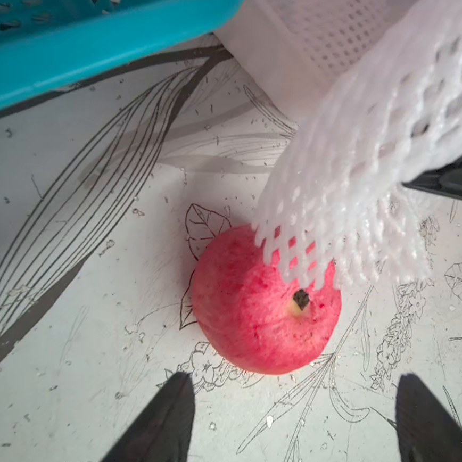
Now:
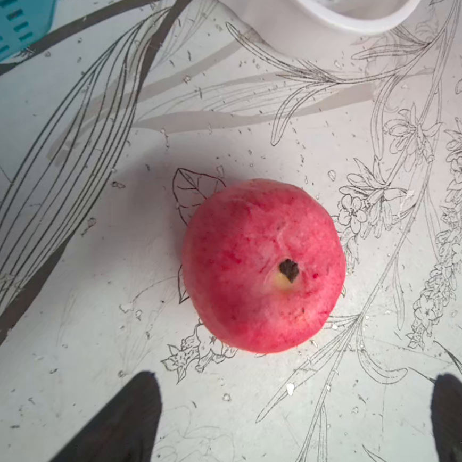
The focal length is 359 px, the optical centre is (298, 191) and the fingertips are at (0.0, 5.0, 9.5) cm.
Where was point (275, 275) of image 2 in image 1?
[290, 302]
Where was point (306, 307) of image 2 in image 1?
[313, 332]
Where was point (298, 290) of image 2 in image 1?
[307, 317]
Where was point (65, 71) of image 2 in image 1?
[105, 105]
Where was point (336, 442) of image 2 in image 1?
out of view
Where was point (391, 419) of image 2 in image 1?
[354, 457]
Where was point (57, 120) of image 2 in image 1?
[92, 147]
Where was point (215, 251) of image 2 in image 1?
[244, 276]
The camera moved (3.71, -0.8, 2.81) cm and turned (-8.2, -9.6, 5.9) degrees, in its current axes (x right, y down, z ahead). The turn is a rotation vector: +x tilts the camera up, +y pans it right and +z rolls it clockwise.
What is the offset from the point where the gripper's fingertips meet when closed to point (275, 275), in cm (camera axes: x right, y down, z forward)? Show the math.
In image 1: (290, 302)
Lens distortion: small
Without the rotation = (290, 302) rotated by (8.2, 9.6, -5.9) degrees = (358, 246)
Shift in x = 358 - 275 = 83 px
Pixels from centre = 358 - 298 = 60 px
Depth = (focal length * move right - pixels from centre * move ahead) / shift = (359 * 3.71 - 60 * 2.81) / 83 = (1331.89 - 168.6) / 83 = 1163.29 / 83 = 14.0 cm
Right of the camera ≈ -0.9 cm
Down from the camera ≈ 3.1 cm
Offset = (right, down, depth) - fingertips = (-0.9, 3.1, 14.0) - (0.0, 5.0, 9.5) = (-0.9, -1.9, 4.5) cm
Between the fingers? no
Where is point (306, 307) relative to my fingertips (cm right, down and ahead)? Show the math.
In image 1: (313, 332)
Lens distortion: small
Without the rotation = (313, 332) rotated by (8.2, 9.6, -5.9) degrees = (384, 273)
Shift in x = 384 - 306 = 78 px
Pixels from centre = 384 - 298 = 86 px
Depth = (focal length * move right - pixels from centre * move ahead) / shift = (359 * 3.71 - 86 * 2.81) / 78 = (1331.89 - 241.66) / 78 = 1090.23 / 78 = 14.0 cm
Right of the camera ≈ 0.3 cm
Down from the camera ≈ 4.3 cm
Offset = (right, down, depth) - fingertips = (0.3, 4.3, 14.0) - (0.0, 5.0, 9.5) = (0.3, -0.7, 4.5) cm
Between the fingers? no
